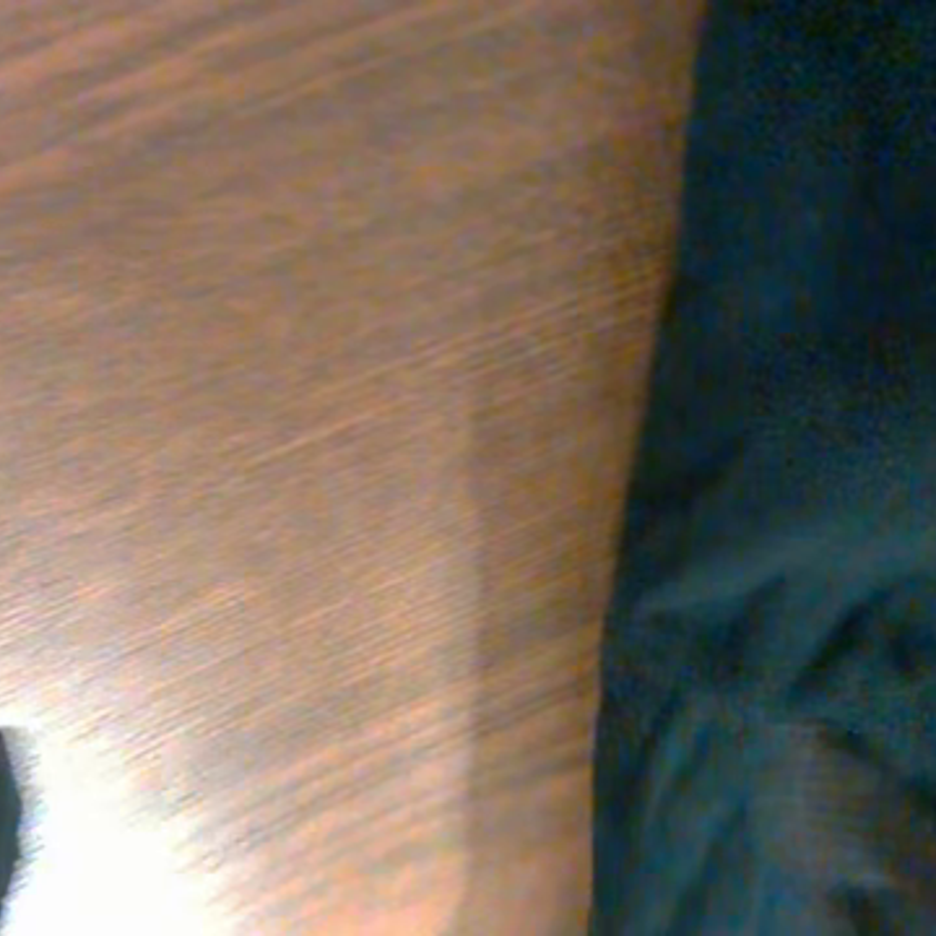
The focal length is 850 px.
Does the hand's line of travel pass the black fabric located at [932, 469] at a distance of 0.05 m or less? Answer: no
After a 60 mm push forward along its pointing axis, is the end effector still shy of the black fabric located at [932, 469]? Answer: yes
